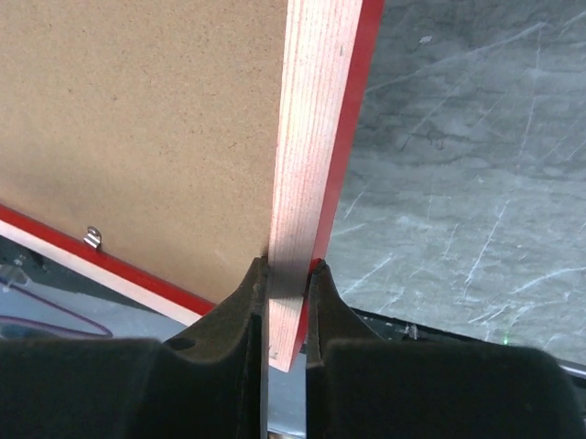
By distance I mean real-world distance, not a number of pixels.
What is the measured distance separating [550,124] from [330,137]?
0.516ft

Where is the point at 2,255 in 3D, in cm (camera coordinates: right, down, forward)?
(-33.9, 4.2, 47.4)

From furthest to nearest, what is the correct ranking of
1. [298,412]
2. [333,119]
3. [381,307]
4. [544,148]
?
[298,412] > [381,307] > [544,148] > [333,119]

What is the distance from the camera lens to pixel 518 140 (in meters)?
0.20

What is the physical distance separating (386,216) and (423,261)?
53 mm

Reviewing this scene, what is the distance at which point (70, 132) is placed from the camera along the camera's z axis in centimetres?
15.4

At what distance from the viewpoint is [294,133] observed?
0.09 metres

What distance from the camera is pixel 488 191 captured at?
22.8cm

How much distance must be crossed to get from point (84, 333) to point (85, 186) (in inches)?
21.94

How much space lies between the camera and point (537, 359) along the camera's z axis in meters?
0.03

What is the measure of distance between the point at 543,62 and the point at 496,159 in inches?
2.18

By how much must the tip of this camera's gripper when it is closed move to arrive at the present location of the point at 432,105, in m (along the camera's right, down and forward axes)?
(0.071, -0.076, 0.050)

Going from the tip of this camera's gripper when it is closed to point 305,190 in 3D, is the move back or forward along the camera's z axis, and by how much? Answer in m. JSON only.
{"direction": "back", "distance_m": 0.046}

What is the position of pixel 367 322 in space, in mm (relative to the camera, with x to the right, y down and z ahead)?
(72, 99, 378)

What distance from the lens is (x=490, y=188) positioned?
0.743ft

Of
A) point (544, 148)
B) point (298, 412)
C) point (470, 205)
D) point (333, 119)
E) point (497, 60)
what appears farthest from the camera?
point (298, 412)

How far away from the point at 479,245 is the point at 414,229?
45 millimetres

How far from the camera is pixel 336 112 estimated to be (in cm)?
8.4

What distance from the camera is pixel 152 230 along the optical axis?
0.564 feet

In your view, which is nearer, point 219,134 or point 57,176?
point 219,134

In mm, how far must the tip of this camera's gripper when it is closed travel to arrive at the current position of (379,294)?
210

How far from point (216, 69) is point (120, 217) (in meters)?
0.10

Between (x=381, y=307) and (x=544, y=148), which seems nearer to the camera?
(x=544, y=148)

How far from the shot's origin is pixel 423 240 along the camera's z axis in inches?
10.83

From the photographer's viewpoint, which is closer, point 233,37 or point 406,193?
point 233,37

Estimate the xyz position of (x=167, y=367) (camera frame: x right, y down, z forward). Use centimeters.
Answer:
(-1.3, 1.5, 4.2)

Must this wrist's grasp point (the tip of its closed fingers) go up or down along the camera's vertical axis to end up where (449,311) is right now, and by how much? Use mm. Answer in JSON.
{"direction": "down", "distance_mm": 60}
